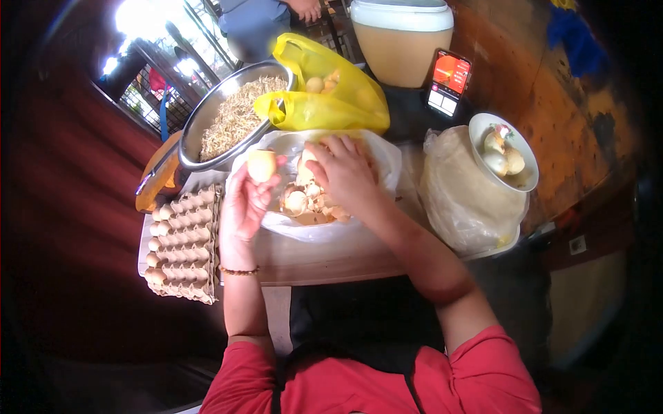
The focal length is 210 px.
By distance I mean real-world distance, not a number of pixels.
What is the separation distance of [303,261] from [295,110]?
27.7cm

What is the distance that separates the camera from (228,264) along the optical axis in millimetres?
311

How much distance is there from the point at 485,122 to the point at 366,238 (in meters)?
0.300

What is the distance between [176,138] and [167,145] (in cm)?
5.2

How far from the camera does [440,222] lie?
30.4cm

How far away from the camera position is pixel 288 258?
407 mm

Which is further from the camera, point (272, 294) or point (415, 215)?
point (272, 294)

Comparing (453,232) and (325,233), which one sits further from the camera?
(325,233)

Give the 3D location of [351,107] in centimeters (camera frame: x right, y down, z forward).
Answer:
(4.6, -18.7, 36.5)

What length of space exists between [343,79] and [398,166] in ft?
0.644

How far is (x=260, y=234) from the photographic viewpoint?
44.2 cm

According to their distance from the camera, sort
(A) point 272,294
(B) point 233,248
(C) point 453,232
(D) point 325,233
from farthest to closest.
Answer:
(A) point 272,294
(D) point 325,233
(B) point 233,248
(C) point 453,232

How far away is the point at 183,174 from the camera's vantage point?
587 millimetres

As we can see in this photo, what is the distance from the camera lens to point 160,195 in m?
0.581

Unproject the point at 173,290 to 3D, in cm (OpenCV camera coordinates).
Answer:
(-39.1, 21.2, 40.5)

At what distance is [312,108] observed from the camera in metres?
0.341

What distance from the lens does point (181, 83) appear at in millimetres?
1662

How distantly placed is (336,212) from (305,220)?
7.8 cm

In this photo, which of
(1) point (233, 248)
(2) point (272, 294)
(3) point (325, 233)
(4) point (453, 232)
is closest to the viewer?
(4) point (453, 232)

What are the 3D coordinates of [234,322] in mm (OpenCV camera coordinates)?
(-165, 205, 310)

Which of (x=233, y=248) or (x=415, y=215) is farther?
(x=415, y=215)

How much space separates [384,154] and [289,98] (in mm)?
186

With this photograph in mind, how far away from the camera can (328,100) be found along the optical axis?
13.59 inches
